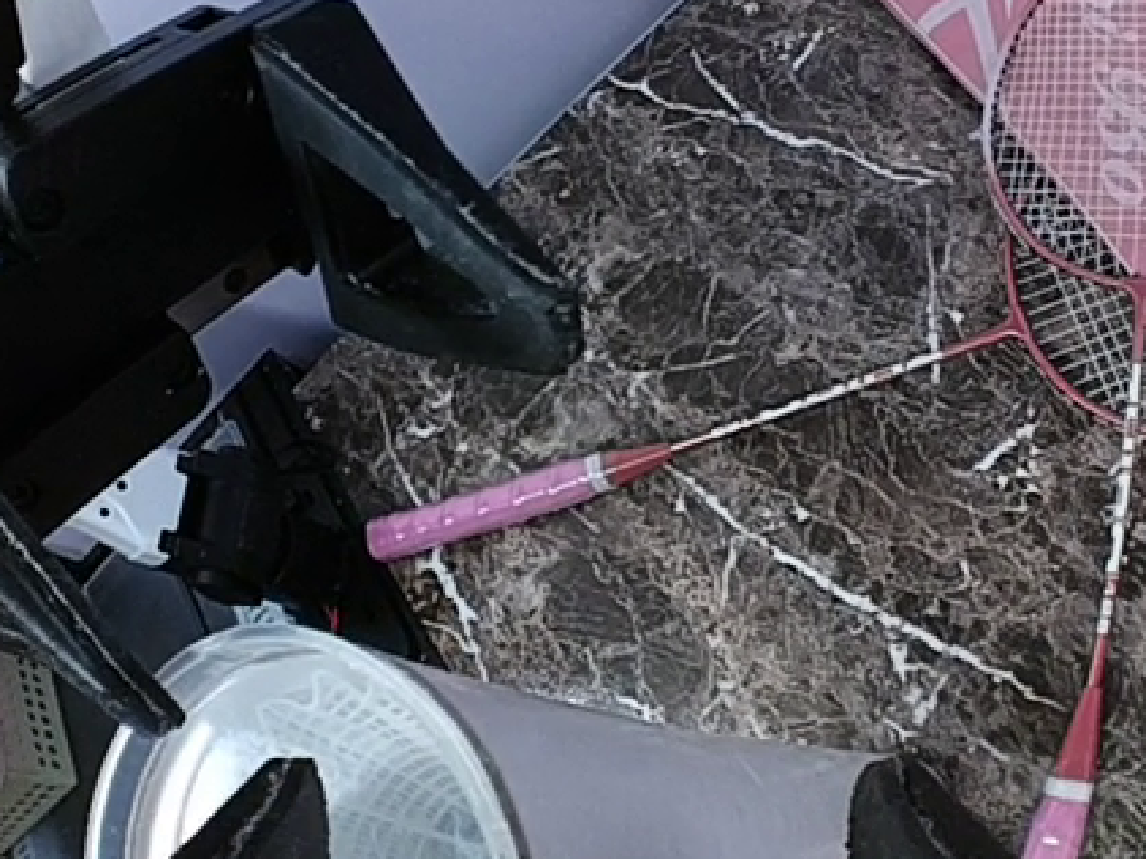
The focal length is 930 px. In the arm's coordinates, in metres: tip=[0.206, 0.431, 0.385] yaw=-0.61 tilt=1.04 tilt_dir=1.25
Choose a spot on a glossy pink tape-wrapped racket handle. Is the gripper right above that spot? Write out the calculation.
Glossy pink tape-wrapped racket handle: at (1060, 822)
Spot straight below the gripper: (936, 800)
Error right in the image ≈ 0.058 m
Error up in the image ≈ -0.018 m
Image right, in the arm's axes = (cos(yaw), sin(yaw)) = (cos(-0.61), sin(-0.61)) = (0.820, -0.573)
Image up, in the arm's axes = (-sin(yaw), cos(yaw)) = (0.573, 0.820)
Move = error right × image right + error up × image up = 0.058 × (0.820, -0.573) + (-0.018) × (0.573, 0.820) = (0.037, -0.048) m
Goal = tip + move = (0.206, 0.431) + (0.037, -0.048) = (0.243, 0.383) m
Length of the move = √(0.037² + (-0.048)²) = 0.061 m
Lined up (within 0.02 m)? 0.061 ≥ 0.02, so no
